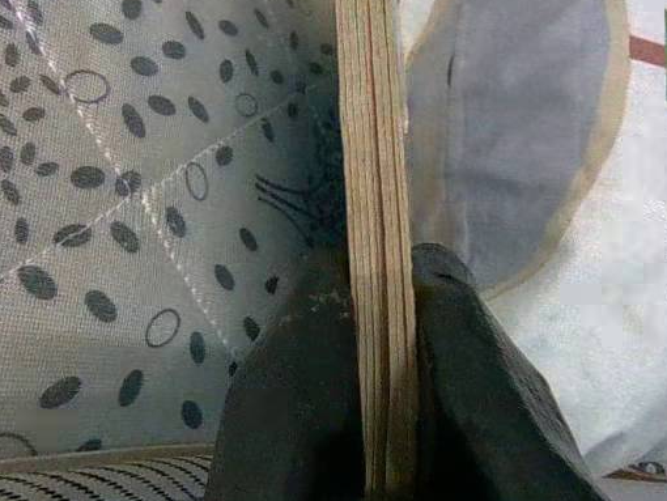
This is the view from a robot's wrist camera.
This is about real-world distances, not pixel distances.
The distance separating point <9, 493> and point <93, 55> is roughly 0.095 m.
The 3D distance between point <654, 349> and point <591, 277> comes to 0.035 m.
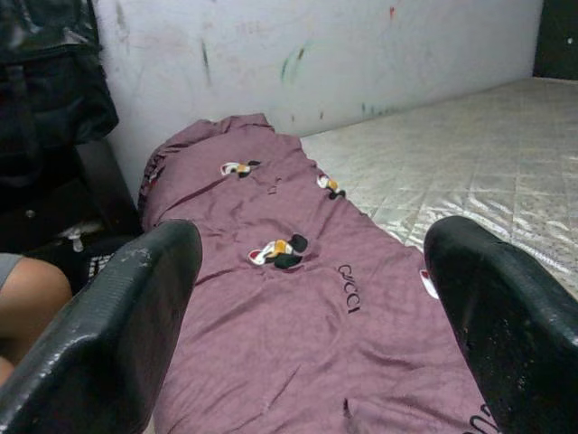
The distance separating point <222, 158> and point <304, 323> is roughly 0.724 m.
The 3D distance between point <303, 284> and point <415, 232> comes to 0.282 m.
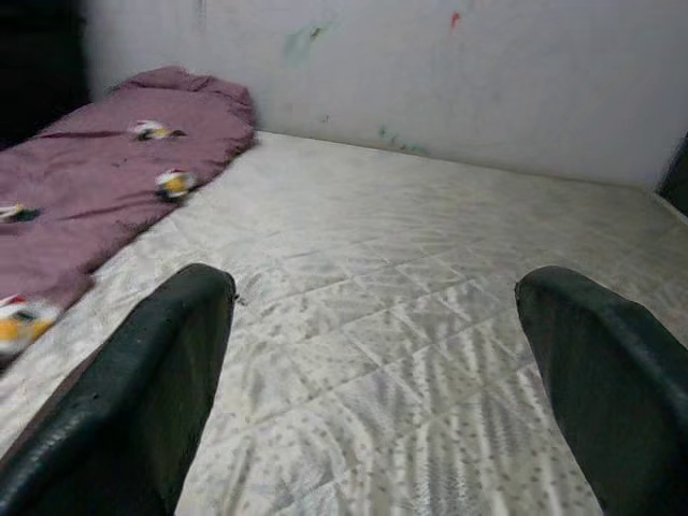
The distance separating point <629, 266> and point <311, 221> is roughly 0.663 m.
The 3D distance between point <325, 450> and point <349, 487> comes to 0.047 m.
